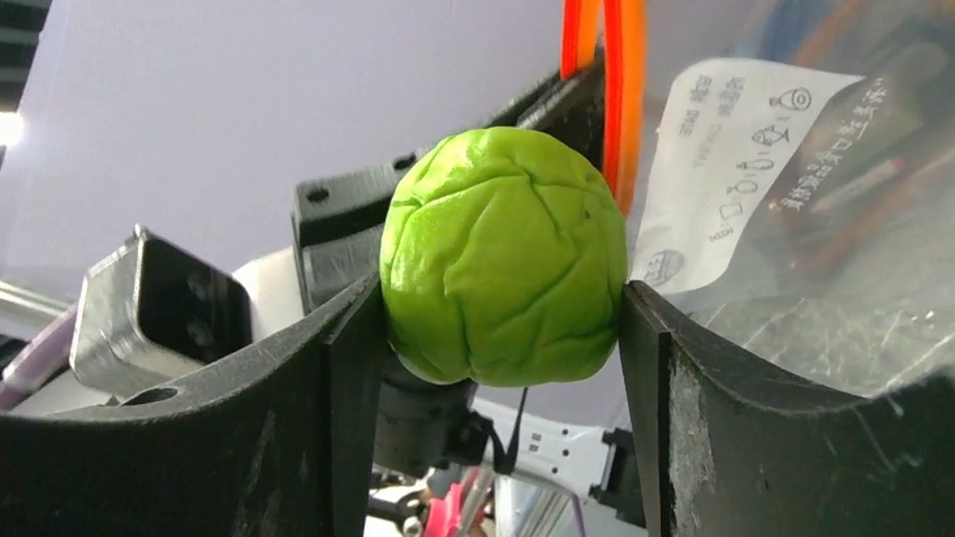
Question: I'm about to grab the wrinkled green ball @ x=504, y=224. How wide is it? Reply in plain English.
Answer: Somewhere near 5.8 cm.

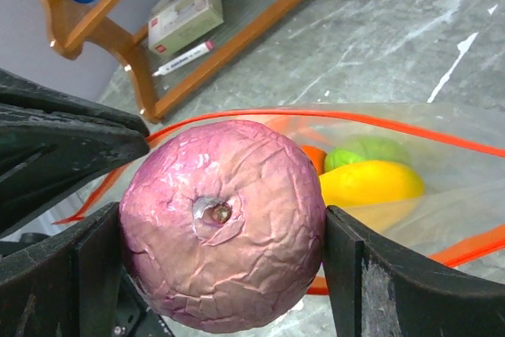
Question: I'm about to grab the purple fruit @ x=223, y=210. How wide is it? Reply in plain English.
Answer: Somewhere near 6.8 cm.

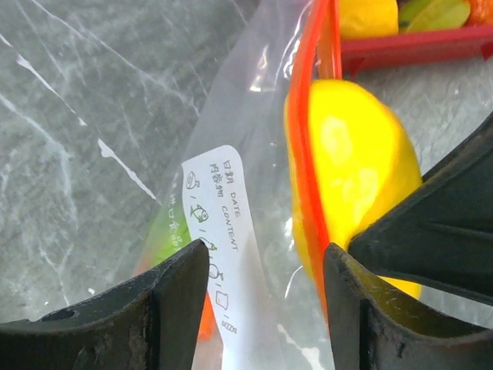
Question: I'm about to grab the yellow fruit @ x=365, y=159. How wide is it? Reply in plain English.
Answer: Somewhere near 4.4 cm.

